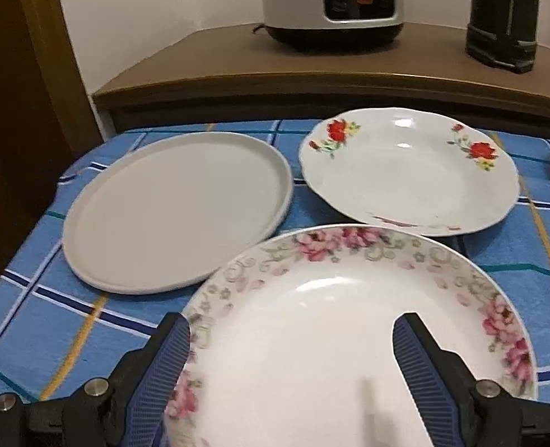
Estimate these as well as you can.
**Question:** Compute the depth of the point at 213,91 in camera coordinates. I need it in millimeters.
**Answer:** 405 millimeters.

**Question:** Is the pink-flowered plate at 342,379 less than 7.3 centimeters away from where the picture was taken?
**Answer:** No.

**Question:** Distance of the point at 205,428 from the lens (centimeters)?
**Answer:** 13.5 centimeters.

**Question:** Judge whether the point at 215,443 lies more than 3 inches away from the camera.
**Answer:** Yes.

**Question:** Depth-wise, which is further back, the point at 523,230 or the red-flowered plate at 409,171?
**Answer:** The red-flowered plate at 409,171.

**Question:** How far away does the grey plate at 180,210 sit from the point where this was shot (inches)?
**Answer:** 10.8 inches.

